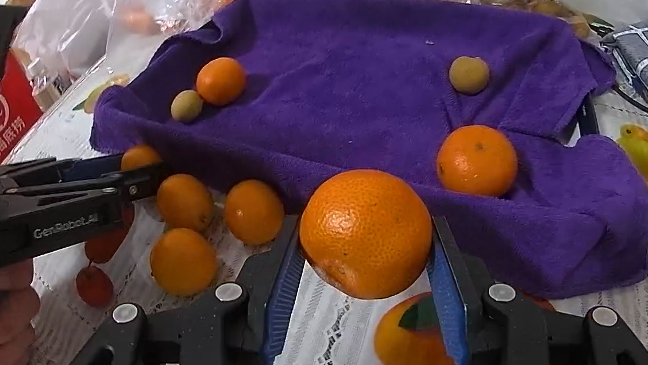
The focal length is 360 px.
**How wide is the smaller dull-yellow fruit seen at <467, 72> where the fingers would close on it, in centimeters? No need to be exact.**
Approximately 3 cm.

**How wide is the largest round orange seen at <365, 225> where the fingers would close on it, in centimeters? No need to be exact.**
Approximately 4 cm.

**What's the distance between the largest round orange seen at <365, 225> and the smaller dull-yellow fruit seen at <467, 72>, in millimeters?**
Approximately 166 mm.

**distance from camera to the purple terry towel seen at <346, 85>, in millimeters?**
Approximately 262 mm.

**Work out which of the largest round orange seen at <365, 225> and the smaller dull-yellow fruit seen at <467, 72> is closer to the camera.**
The largest round orange.

